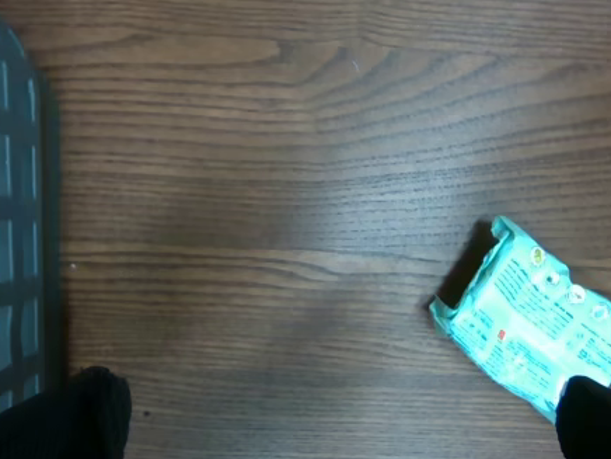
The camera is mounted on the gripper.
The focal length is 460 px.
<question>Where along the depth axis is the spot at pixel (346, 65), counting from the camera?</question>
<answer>approximately 26.8 centimetres</answer>
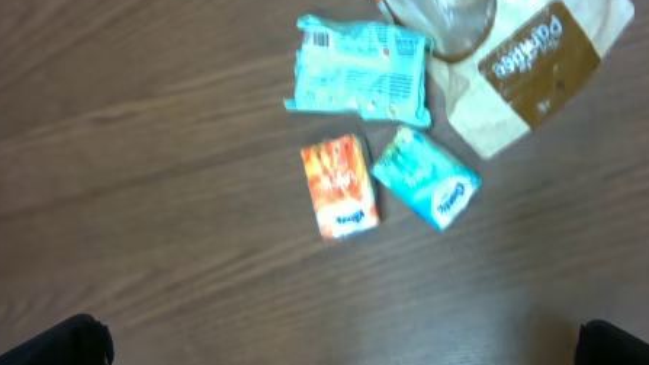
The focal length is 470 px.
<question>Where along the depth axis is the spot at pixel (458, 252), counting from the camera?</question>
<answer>approximately 38.0 centimetres</answer>
